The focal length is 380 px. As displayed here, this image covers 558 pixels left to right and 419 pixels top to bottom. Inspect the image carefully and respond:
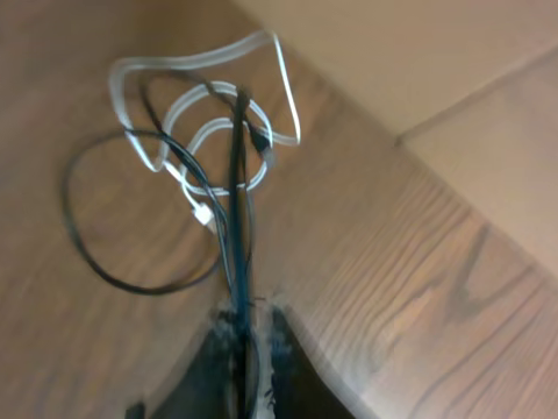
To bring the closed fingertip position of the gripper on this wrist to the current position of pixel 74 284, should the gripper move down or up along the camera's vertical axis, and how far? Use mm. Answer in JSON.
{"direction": "down", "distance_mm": 33}

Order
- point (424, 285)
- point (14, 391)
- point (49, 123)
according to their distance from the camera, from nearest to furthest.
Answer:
point (14, 391), point (49, 123), point (424, 285)

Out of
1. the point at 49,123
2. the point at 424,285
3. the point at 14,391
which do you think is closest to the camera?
the point at 14,391

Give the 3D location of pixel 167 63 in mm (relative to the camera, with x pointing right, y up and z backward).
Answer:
(-111, 145, -365)

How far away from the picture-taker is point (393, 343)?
0.37 meters

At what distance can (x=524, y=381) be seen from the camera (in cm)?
39.5

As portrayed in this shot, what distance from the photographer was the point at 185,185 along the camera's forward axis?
35.1cm

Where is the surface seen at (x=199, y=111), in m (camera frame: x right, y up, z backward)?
(-0.079, 0.097, -0.365)

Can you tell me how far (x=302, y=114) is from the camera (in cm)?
38.6

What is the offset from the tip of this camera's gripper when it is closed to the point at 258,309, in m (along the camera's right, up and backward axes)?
(-0.010, -0.058, -0.256)

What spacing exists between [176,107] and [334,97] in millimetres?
161

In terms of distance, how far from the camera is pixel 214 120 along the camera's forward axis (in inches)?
14.41

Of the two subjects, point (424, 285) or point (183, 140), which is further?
point (424, 285)

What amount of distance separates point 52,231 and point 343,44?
0.30 m

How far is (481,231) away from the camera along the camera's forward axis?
40.6 centimetres

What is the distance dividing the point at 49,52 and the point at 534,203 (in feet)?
1.50

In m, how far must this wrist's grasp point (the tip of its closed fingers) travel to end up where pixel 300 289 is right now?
0.27

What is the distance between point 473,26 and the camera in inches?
9.43

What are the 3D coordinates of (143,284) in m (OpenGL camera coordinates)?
(-0.123, -0.068, -0.332)

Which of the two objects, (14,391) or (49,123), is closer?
(14,391)

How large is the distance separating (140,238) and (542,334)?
1.344ft

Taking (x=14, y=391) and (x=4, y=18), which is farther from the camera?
(x=4, y=18)

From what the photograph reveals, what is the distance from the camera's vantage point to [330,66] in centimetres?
35.8

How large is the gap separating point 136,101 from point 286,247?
0.20m

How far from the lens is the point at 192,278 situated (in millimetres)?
342

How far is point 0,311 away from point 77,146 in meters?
0.16

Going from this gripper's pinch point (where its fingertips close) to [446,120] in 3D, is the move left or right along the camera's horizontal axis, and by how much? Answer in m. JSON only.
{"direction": "right", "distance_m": 0.145}
